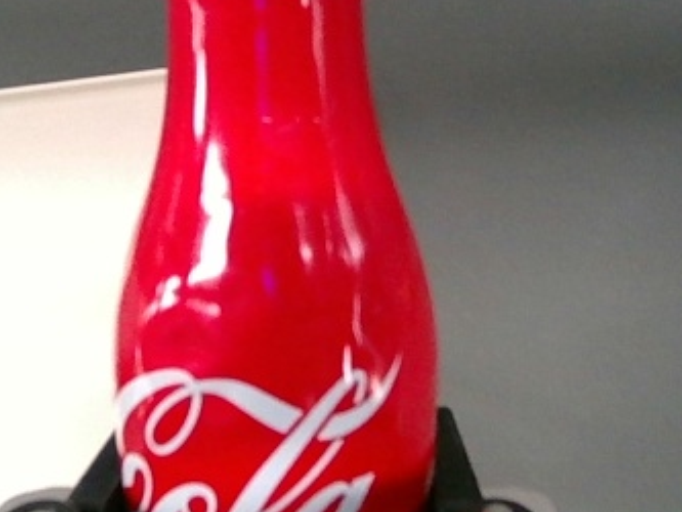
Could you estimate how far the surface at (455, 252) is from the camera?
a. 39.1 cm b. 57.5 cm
a.
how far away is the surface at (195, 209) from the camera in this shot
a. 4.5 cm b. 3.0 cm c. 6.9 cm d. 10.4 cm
d.
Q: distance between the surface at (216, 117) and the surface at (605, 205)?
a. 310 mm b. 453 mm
a.
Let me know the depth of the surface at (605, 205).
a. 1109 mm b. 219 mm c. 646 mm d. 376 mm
d.
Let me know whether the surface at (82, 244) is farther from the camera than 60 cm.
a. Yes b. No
b.
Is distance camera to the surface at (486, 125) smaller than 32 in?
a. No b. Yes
b.
